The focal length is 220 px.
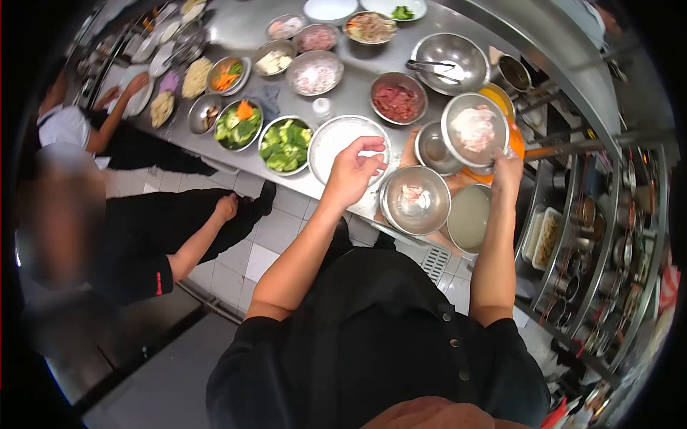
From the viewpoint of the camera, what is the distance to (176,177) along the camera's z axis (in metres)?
1.620

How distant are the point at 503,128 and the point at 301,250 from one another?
0.479m

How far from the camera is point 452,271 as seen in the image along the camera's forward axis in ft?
5.604

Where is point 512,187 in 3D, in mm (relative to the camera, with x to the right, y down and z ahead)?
(307, -56, 337)

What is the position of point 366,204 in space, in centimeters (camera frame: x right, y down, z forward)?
(4.3, -3.8, 65.4)

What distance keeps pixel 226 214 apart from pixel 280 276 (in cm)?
48.7

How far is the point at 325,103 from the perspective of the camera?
454mm

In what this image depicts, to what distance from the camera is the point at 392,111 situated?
23.85 inches

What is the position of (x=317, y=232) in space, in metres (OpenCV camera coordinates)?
(-0.054, 0.025, 0.348)

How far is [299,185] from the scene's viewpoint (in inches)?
26.07

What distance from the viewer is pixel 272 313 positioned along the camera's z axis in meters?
0.327

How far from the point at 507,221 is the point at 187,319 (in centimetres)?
192.5

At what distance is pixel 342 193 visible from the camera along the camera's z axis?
333mm

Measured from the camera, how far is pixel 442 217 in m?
0.555

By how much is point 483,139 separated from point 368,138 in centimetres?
27.7

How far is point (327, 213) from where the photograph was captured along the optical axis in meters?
0.341
